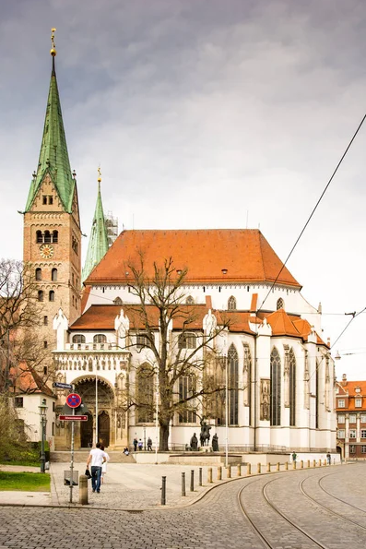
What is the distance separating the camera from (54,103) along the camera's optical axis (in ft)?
240

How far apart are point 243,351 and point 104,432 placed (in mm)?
13031

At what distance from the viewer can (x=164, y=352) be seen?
5456 centimetres

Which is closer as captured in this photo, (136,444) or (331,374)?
(136,444)

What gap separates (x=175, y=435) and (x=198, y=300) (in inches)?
539

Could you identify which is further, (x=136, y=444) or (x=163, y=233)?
(x=163, y=233)

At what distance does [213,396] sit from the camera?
62194mm

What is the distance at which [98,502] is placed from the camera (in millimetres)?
20549

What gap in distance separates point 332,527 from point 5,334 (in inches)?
1543

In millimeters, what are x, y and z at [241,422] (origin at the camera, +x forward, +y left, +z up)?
(66197, -4665, -11847)

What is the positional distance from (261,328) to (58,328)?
16749 millimetres

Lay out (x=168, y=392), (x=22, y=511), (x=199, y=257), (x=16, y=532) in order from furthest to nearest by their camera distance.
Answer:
(x=199, y=257)
(x=168, y=392)
(x=22, y=511)
(x=16, y=532)

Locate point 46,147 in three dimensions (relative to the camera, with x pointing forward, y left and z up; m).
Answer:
(72.61, 12.02, 11.21)

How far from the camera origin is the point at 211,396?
61569mm

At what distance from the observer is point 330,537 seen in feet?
46.2

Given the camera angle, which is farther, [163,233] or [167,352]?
[163,233]

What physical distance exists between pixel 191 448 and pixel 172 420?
17.8 feet

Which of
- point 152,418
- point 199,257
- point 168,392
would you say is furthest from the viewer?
point 199,257

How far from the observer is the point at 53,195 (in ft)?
235

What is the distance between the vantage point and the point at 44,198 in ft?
236

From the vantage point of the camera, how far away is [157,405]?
54285 millimetres

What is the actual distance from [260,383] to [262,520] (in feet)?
168

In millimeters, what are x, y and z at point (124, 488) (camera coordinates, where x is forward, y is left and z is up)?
(26268, 1851, -6817)
